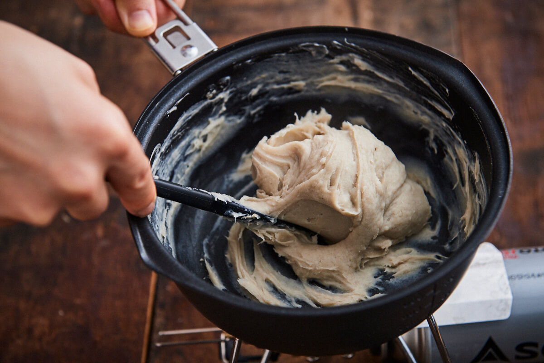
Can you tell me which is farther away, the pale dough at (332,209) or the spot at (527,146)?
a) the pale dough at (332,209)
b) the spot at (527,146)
b
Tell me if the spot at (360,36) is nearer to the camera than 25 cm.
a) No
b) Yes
a
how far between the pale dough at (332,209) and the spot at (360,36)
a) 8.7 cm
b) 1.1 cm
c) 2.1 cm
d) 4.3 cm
a
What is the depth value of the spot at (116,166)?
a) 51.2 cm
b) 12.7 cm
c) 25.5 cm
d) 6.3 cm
c
